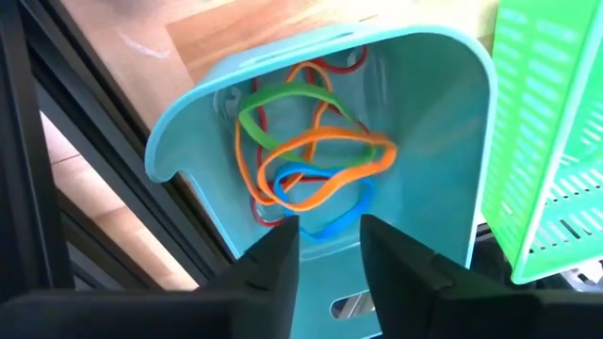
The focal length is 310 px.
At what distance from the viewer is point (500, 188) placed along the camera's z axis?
161 millimetres

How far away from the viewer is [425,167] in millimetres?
145

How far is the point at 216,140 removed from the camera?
0.448 feet

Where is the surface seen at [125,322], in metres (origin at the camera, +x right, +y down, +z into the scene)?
(-0.021, 0.018, 0.036)

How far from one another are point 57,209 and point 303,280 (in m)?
0.144

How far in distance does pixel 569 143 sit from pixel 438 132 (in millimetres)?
135

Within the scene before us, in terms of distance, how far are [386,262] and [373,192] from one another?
0.102 metres

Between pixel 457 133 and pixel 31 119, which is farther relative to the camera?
pixel 457 133

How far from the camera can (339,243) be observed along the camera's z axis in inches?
7.87

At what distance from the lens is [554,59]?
0.104 meters

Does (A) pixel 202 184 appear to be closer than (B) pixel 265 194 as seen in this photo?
Yes

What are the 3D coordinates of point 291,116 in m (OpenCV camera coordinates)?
(-0.006, -0.027, 0.146)

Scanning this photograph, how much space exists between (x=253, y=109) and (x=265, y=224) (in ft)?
0.233

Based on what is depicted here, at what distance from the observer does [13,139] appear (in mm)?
73

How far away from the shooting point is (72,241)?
14.6 centimetres

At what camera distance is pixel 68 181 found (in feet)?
0.486

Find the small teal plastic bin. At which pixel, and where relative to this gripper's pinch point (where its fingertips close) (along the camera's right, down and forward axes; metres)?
[442, 141], offset (0.046, -0.032, 0.013)

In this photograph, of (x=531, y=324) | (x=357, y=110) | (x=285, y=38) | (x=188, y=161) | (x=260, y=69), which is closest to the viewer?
(x=531, y=324)
